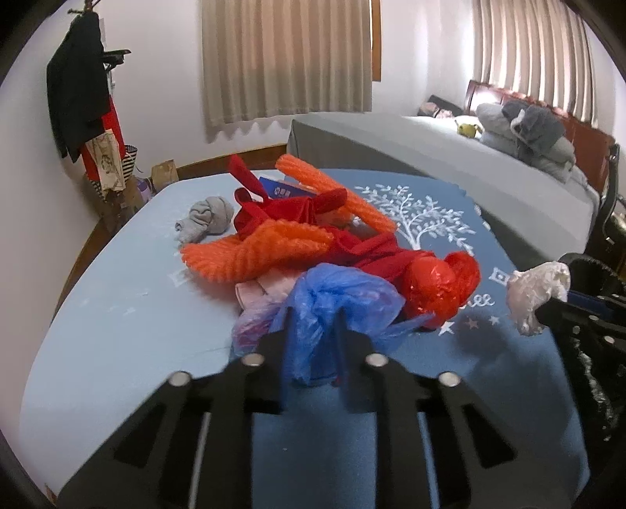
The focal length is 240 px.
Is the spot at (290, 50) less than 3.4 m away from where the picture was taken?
yes
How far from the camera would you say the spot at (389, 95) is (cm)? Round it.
The depth is 212 cm.
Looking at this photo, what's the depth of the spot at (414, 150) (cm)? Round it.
76 cm.
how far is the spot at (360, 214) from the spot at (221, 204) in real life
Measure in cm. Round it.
They're about 16 cm apart.
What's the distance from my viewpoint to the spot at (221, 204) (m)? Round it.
Around 0.26 m.
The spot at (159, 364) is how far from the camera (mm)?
Close to 146 mm.
